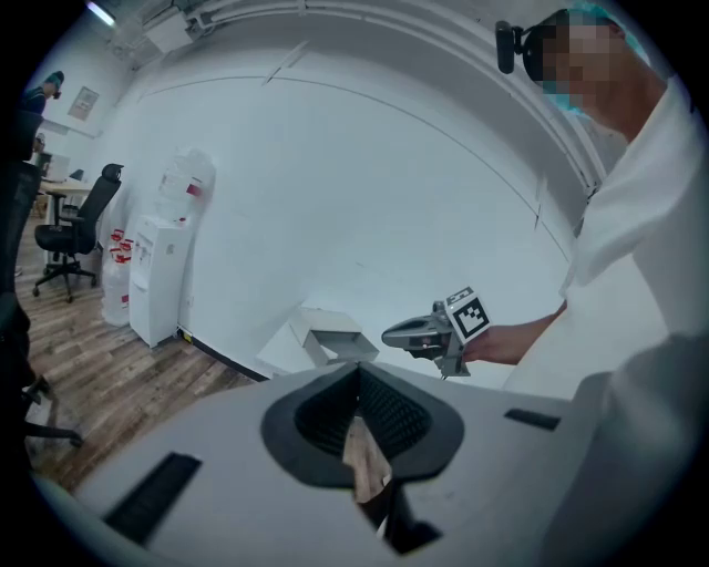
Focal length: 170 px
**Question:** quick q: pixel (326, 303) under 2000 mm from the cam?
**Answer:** Yes.

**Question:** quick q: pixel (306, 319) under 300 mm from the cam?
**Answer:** No.

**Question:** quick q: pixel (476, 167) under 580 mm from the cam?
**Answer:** No.

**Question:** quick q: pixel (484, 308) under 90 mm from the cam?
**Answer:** No.

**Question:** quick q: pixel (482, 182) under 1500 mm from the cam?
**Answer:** Yes.

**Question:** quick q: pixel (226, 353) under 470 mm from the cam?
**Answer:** No.

